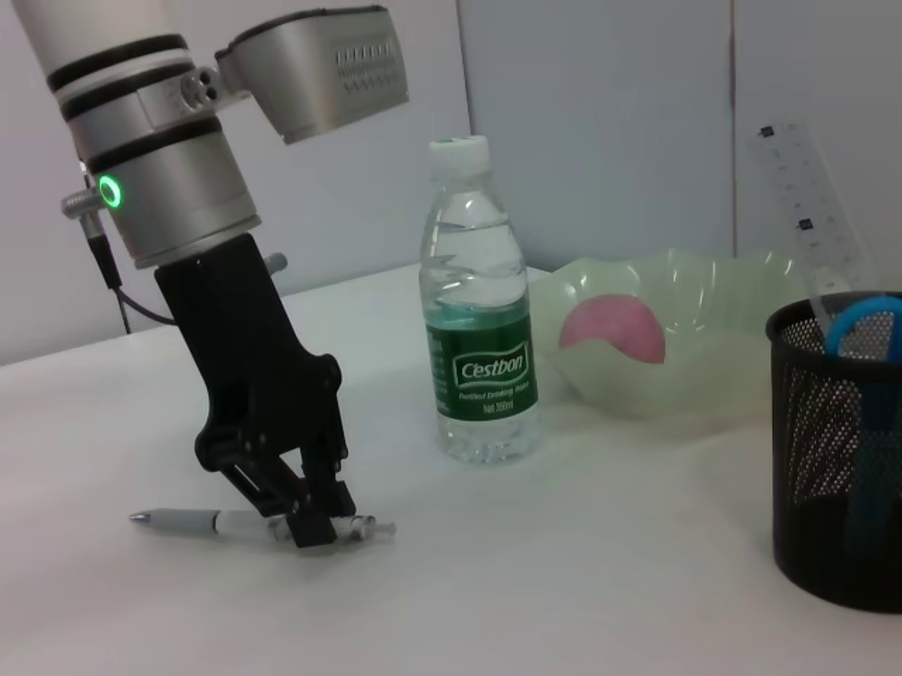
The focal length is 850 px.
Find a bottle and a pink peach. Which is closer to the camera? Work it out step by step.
Bottle: pixel (479, 321), depth: about 45.1 cm
Pink peach: pixel (612, 327), depth: about 53.0 cm
Compare the depths: 45.1 < 53.0
Closer to the camera: bottle
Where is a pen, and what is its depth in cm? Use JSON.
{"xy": [238, 524], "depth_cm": 44.9}
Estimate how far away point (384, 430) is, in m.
0.547
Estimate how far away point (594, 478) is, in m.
0.458
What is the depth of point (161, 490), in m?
0.504
